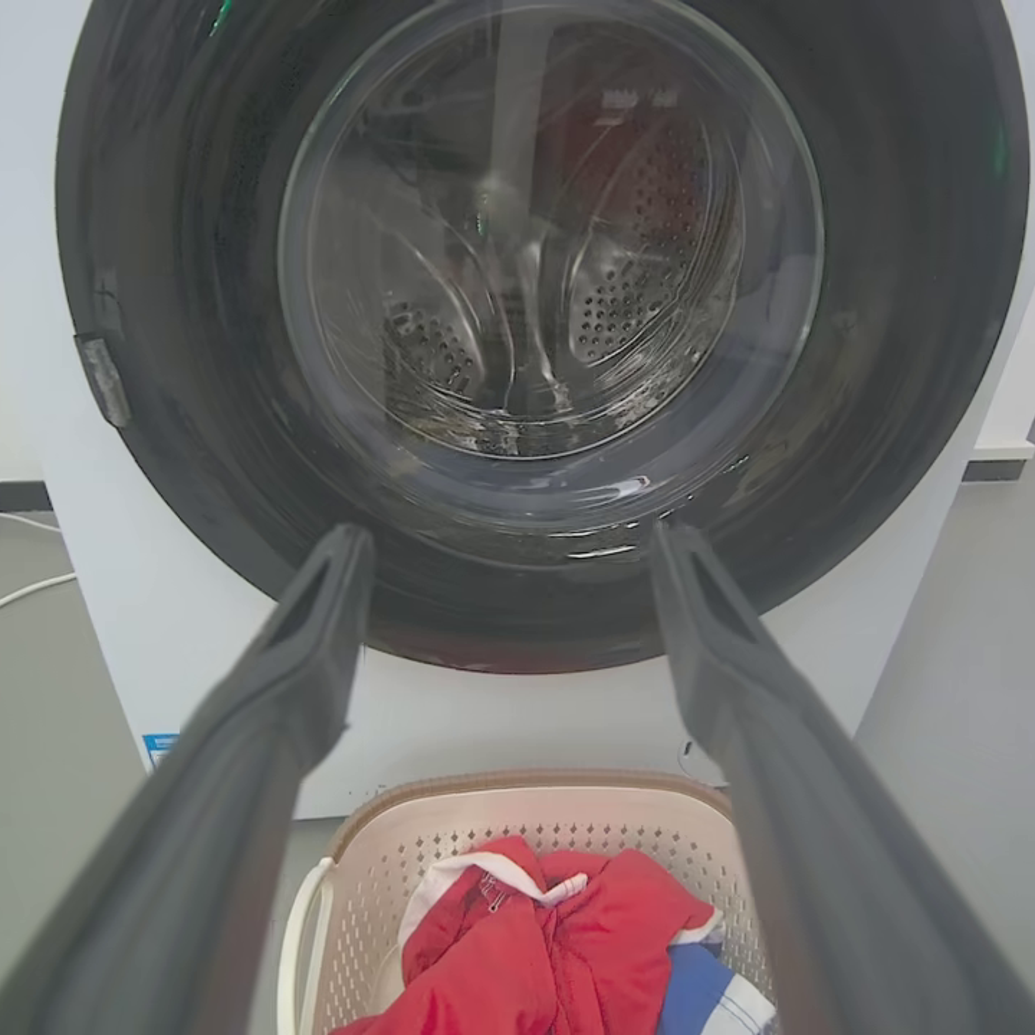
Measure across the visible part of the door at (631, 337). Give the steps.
Actual span ≈ 48.7 cm
Edges: (74, 337), (1001, 337)
Apparent span = 1001 − 74 = 927 px
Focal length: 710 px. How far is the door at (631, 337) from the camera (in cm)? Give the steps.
Depth = focal length × actual span / apparent span = 710 × 48.7 / 927 = 37.3 cm
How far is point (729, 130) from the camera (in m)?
0.374
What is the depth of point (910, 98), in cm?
33.0
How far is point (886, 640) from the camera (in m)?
0.572
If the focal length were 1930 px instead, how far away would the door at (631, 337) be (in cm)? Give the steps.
Depth = focal length × actual span / apparent span = 1930 × 48.7 / 927 = 101.4 cm
